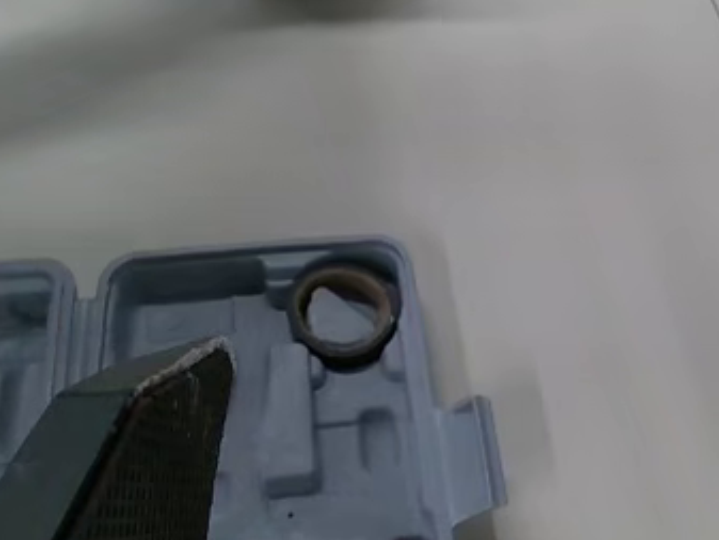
camera range to the spot at (579, 188) - 0.378 m
camera-to-spot at (28, 67) distance - 0.422 m
the spot at (152, 494) or the spot at (363, 515) in front - the spot at (152, 494)
camera-to-spot at (11, 415) distance - 0.313 m
